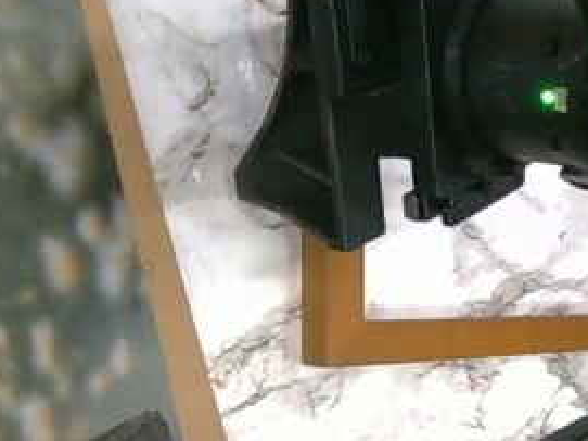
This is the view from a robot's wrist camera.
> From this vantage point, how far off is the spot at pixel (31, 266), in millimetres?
Approximately 316 millimetres
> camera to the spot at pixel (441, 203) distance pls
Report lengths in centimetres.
Approximately 28 centimetres
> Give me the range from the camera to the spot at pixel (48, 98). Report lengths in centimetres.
Approximately 32 centimetres
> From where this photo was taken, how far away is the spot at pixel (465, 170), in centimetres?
Approximately 28 centimetres
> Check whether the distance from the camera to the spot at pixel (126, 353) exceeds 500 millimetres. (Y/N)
N
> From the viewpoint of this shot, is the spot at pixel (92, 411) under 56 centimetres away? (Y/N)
Y
